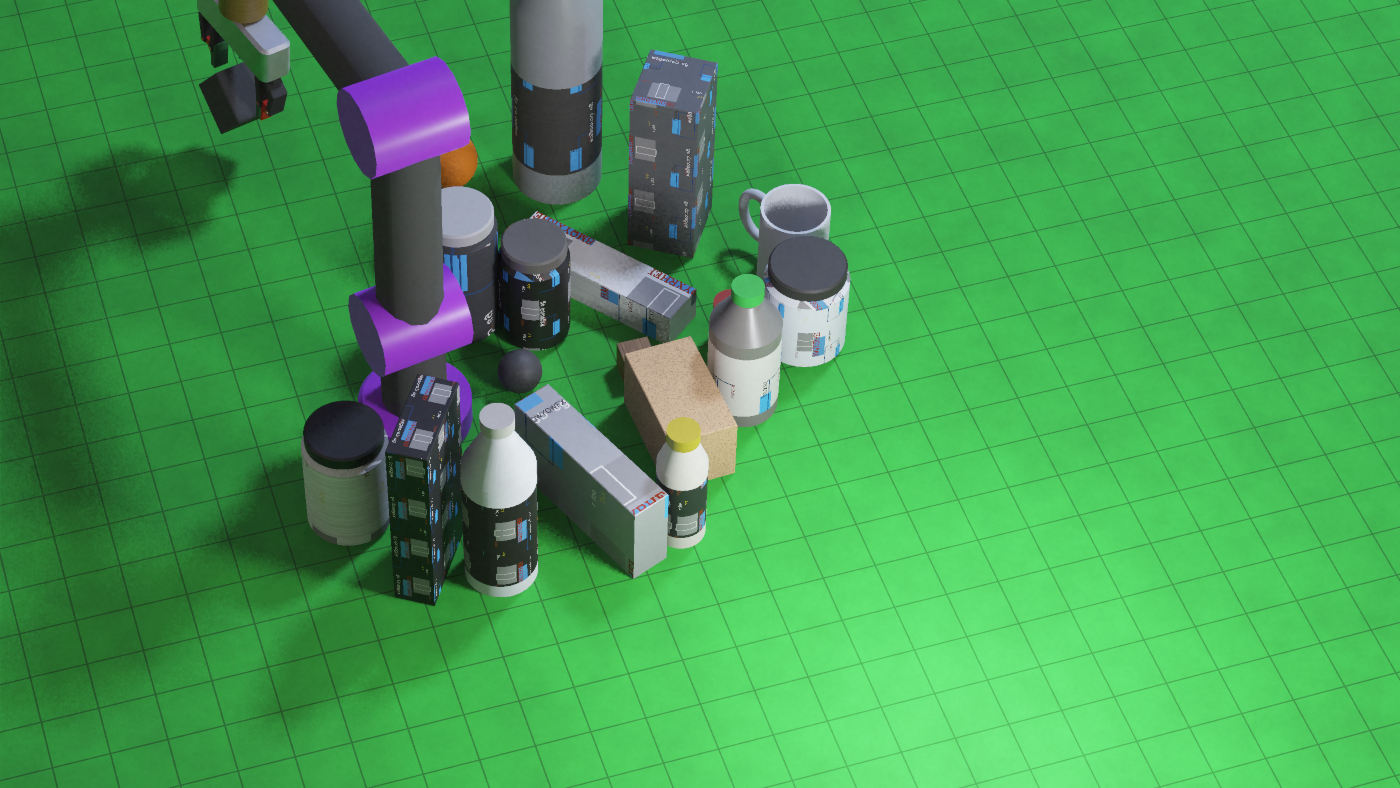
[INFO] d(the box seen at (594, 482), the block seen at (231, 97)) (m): 0.6
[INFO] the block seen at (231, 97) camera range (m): 3.2
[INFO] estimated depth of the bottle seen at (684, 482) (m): 2.9
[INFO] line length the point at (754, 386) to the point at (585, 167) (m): 0.3
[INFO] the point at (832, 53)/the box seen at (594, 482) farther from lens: point at (832, 53)
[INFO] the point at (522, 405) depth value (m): 3.0
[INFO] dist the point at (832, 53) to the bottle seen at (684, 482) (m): 0.7
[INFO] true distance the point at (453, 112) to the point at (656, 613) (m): 0.5
